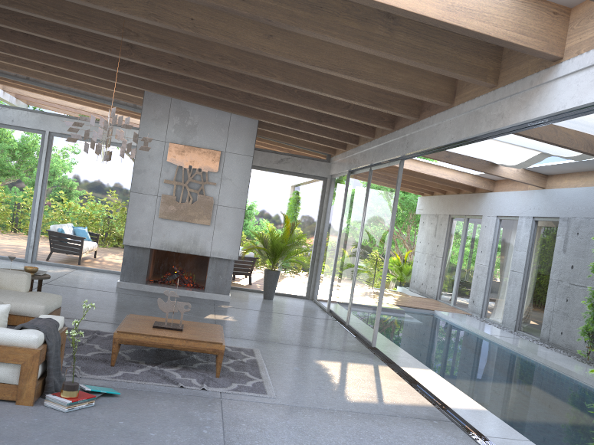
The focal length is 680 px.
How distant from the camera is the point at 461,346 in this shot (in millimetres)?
11454

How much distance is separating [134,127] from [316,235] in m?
4.39

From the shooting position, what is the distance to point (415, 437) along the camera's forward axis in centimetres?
552

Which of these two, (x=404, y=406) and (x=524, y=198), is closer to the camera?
(x=404, y=406)

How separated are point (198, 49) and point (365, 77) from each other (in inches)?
85.6

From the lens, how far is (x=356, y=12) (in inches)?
238

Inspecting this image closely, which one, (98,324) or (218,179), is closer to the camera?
(98,324)

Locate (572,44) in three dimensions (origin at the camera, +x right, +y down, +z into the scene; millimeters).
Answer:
(2028, -1313, 4959)

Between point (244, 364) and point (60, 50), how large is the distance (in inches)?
228

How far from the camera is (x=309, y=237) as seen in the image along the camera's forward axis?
14775 mm

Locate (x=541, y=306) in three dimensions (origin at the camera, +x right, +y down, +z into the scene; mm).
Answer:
(4904, 1689, 13365)

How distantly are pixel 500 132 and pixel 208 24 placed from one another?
3.12 m

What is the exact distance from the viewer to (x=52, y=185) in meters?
14.1

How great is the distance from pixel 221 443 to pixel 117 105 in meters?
10.7

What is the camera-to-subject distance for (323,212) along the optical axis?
48.4 ft

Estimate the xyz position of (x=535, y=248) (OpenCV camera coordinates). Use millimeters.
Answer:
(4991, 544, 14002)

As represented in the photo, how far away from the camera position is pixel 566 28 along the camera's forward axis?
5064mm

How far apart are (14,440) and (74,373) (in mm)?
826

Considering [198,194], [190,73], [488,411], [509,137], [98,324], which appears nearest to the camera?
[488,411]

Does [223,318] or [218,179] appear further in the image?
[218,179]

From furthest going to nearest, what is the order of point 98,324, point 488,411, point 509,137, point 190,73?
point 509,137
point 190,73
point 98,324
point 488,411

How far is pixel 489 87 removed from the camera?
6351 mm

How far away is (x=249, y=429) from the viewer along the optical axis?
5.15 metres
